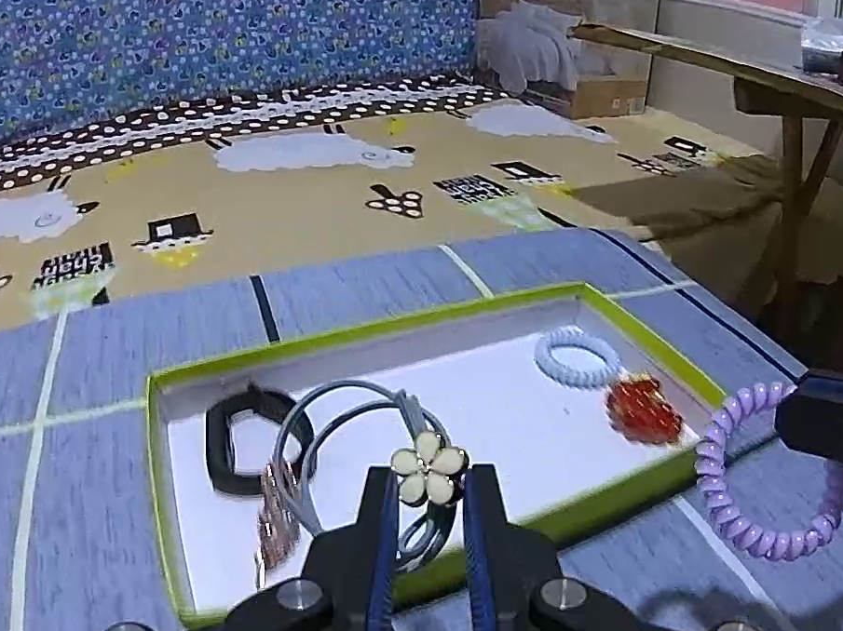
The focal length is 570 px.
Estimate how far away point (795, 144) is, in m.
0.688
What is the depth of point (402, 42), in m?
1.385
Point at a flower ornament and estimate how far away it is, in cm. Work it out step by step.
Location: (423, 469)
Edge pixels: (391, 457), (452, 479)
Apparent span = sqrt((452 - 391)^2 + (479 - 457)^2) = 65 px
Physical span: about 1.4 cm
Depth = focal length * physical span / apparent span = 570 * 1.4 / 65 = 12.3 cm
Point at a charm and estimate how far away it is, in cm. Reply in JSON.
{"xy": [640, 415], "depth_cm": 29.1}
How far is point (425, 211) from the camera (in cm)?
73.4
